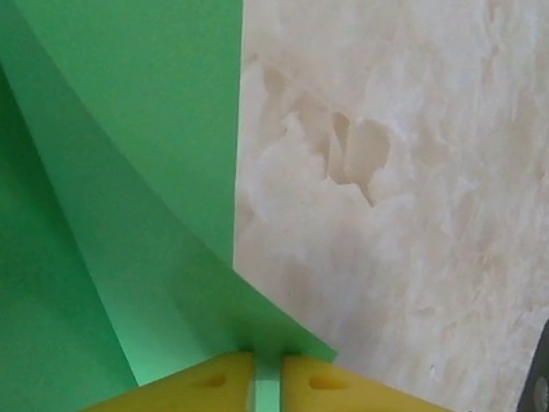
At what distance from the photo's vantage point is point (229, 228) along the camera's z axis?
0.15 m

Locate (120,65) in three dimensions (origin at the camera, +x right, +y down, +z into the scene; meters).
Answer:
(-0.032, -0.029, 0.111)

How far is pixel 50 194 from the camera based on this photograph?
107 millimetres

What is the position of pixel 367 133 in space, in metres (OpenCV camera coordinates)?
(0.032, -0.025, 0.188)

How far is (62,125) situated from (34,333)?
4.3 cm

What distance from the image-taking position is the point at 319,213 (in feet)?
0.59

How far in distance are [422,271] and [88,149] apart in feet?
0.60

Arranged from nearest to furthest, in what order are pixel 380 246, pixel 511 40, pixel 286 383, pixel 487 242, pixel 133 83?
pixel 286 383
pixel 133 83
pixel 380 246
pixel 511 40
pixel 487 242

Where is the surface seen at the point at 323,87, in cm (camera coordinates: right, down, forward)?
(1.5, -3.6, 16.4)

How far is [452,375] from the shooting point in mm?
318

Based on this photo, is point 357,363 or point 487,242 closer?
point 357,363

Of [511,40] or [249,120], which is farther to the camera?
[511,40]

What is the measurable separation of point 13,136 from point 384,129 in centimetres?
13.3

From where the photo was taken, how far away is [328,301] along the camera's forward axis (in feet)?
0.65

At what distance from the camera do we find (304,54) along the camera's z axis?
154 mm

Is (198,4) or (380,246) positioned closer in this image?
(198,4)

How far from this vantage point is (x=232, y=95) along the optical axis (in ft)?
0.45

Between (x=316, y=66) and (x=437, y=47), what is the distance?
0.07 m

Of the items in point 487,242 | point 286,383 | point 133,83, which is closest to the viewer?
point 286,383

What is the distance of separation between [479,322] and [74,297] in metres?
0.28

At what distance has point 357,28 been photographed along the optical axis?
0.17m

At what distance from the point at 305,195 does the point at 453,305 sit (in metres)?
0.16

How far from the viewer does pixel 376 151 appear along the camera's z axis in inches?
7.72
